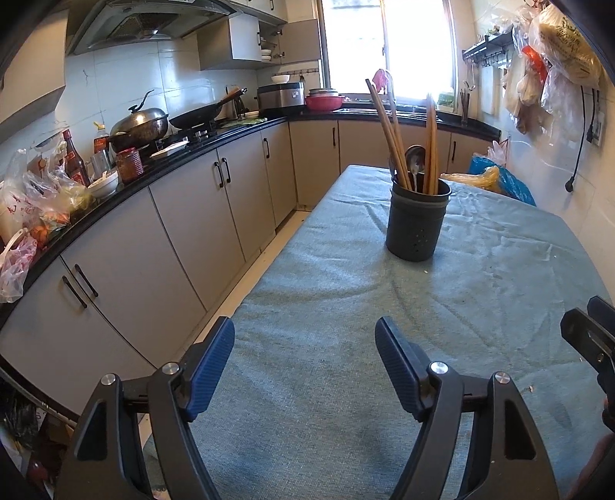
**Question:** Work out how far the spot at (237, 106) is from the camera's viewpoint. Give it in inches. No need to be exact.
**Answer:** About 56 inches

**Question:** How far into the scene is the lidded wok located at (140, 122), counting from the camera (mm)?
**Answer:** About 666 millimetres

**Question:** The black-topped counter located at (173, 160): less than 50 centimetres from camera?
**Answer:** No

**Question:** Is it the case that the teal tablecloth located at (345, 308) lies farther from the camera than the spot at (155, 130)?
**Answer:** No

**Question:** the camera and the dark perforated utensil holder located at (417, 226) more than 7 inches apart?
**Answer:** Yes

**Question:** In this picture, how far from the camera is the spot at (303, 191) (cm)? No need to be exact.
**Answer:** About 177 centimetres

